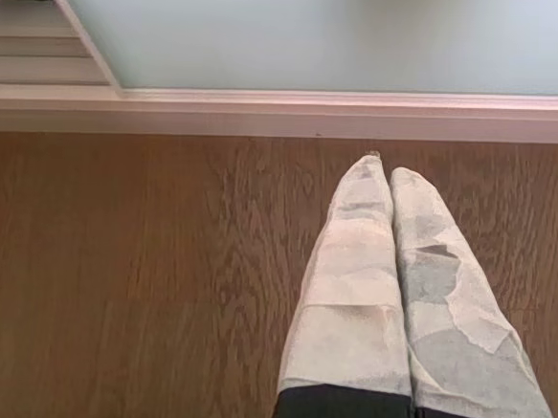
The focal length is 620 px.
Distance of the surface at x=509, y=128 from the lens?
745 mm.
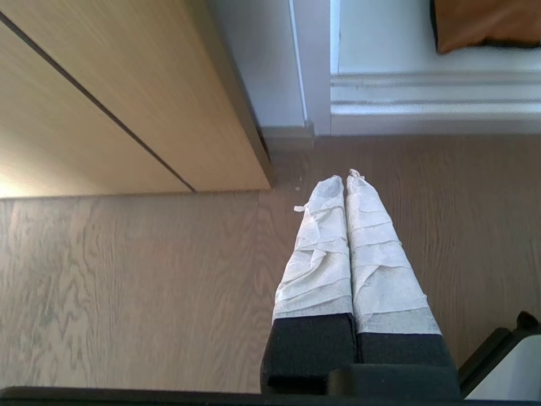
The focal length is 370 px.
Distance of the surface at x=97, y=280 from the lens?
746 mm.
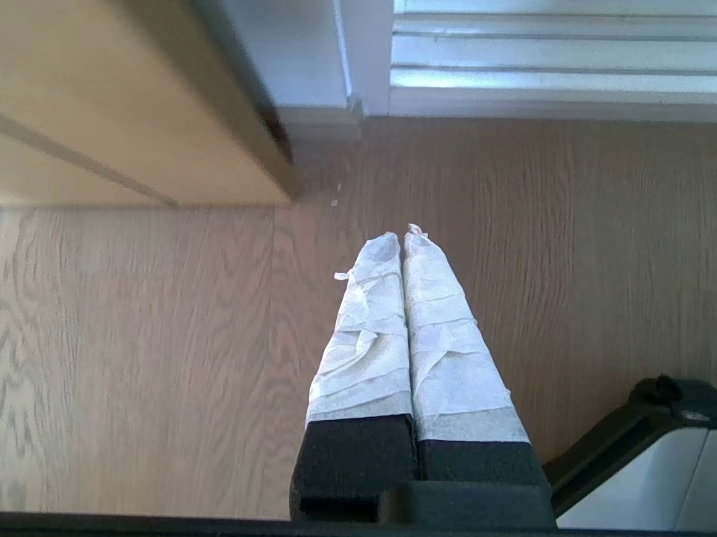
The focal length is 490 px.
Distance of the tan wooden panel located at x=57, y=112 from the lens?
316 mm.
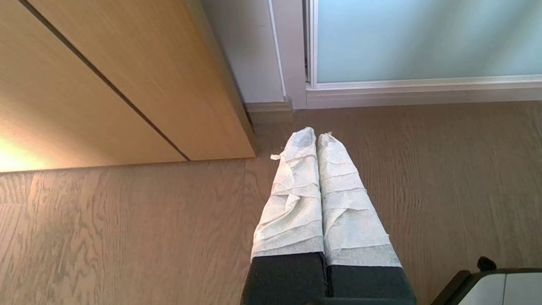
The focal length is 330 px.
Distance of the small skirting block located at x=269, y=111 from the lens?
762 mm.
